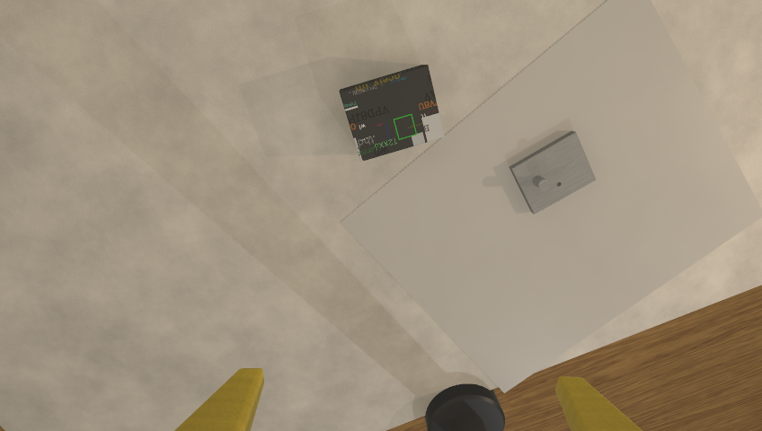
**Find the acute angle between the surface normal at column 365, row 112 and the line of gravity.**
0°.

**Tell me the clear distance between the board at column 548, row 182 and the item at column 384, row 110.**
3 in.

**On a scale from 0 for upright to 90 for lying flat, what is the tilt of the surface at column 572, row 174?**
90°.

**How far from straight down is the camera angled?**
20°.

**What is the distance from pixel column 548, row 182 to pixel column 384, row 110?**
7 in.

